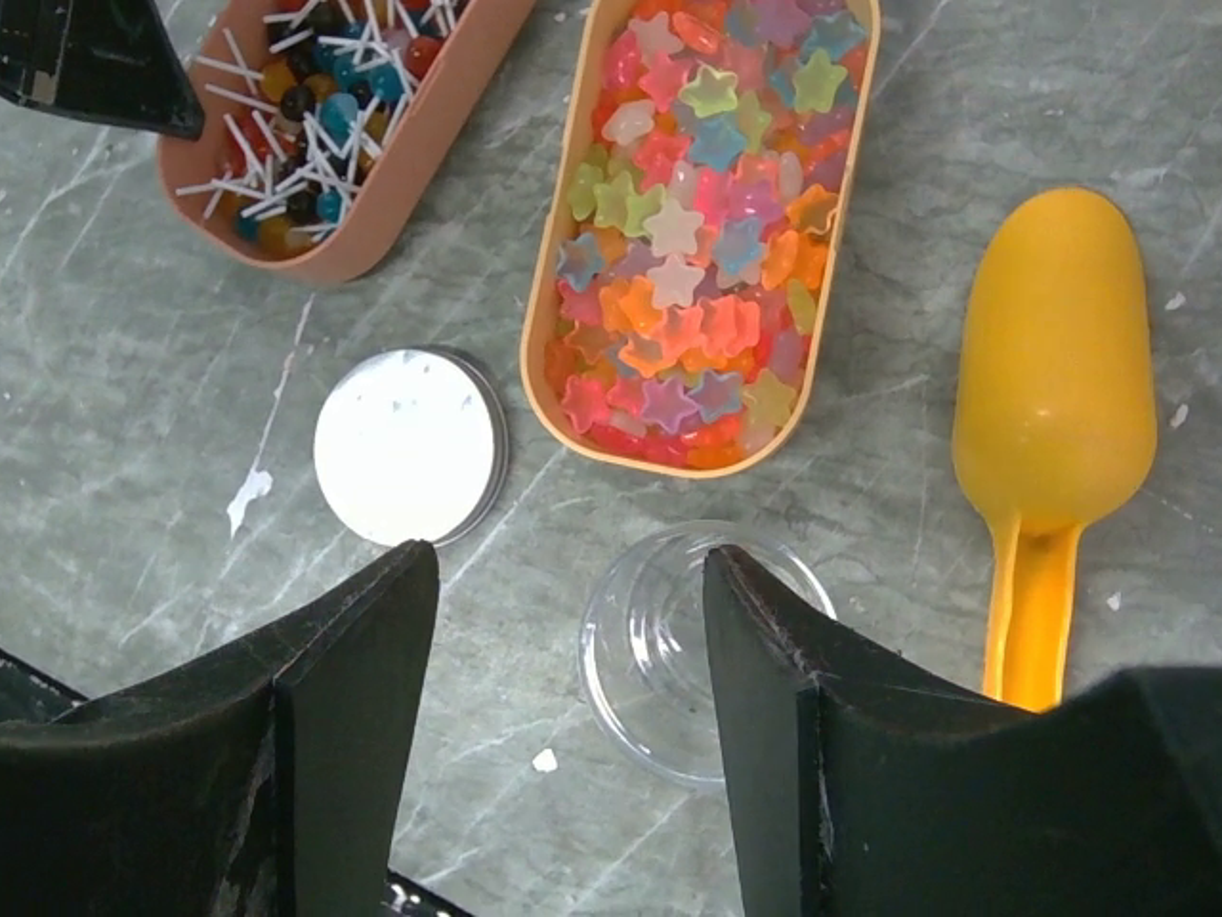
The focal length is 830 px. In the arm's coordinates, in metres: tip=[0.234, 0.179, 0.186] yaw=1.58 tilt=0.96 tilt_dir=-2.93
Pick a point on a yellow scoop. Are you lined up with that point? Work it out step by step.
Yellow scoop: at (1054, 425)
Where the gripper would land if lowered straight down: (718, 530)
Gap right in the picture ≈ 0.111 m
Gap up in the picture ≈ 0.034 m
Picture right, in the arm's axes = (cos(yaw), sin(yaw)) = (cos(1.58), sin(1.58)) = (-0.009, 1.000)
Picture up, in the arm's axes = (-sin(yaw), cos(yaw)) = (-1.000, -0.009)
Move = gap right × picture right + gap up × picture up = 0.111 × (-0.009, 1.000) + 0.034 × (-1.000, -0.009) = (-0.035, 0.111) m
New position = tip + move = (0.234, 0.179) + (-0.035, 0.111) = (0.199, 0.290) m
Distance to move = √((-0.035)² + 0.111²) = 0.116 m
Lined up (within 0.02 m)? 0.116 ≥ 0.02, so no
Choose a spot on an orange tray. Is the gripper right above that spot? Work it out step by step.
Orange tray: at (537, 390)
Where the gripper would land if lowered straight down: (718, 530)
Gap right in the picture ≈ -0.058 m
Gap up in the picture ≈ 0.050 m
Picture right, in the arm's axes = (cos(yaw), sin(yaw)) = (cos(1.58), sin(1.58)) = (-0.009, 1.000)
Picture up, in the arm's axes = (-sin(yaw), cos(yaw)) = (-1.000, -0.009)
Move = gap right × picture right + gap up × picture up = -0.058 × (-0.009, 1.000) + 0.050 × (-1.000, -0.009) = (-0.049, -0.058) m
New position = tip + move = (0.234, 0.179) + (-0.049, -0.058) = (0.185, 0.121) m
Distance to move = √((-0.049)² + (-0.058)²) = 0.076 m
Lined up (within 0.02 m)? 0.076 ≥ 0.02, so no
